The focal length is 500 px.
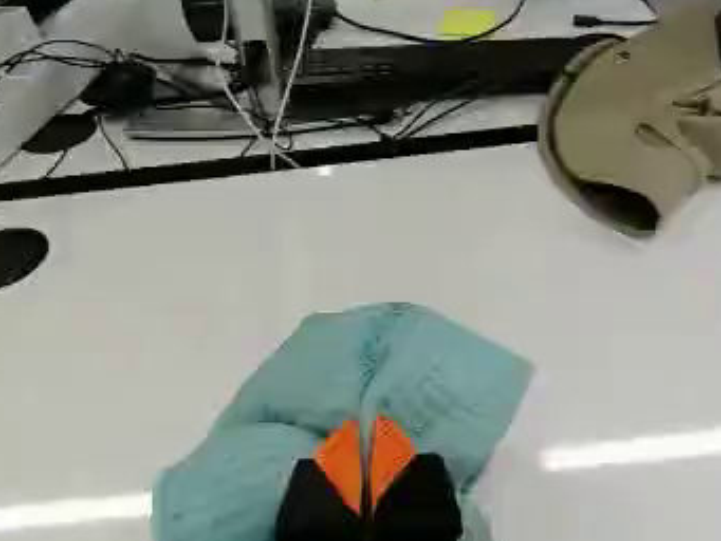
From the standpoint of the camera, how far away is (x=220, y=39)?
746mm

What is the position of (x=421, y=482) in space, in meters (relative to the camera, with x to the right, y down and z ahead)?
(0.017, 0.060, 0.134)

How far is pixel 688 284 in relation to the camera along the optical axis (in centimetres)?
39.8

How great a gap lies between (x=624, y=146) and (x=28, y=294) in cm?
55.4

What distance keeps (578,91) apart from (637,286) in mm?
274

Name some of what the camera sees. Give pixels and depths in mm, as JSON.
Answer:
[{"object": "beige fabric cap", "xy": [637, 125], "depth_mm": 526}]

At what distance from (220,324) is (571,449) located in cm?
26.6

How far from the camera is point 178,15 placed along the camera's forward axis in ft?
2.158

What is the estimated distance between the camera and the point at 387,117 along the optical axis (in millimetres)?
597

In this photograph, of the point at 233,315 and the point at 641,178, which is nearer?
the point at 233,315

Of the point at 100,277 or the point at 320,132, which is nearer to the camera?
the point at 100,277

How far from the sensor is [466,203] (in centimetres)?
49.2

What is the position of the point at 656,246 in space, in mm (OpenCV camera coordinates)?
(248, -19, 433)

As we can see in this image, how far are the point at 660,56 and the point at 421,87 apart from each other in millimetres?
258

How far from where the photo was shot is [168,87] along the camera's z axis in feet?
2.167

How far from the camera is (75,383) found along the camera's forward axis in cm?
35.4

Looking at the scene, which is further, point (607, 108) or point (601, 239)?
point (607, 108)

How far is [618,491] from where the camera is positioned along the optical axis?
0.277 meters
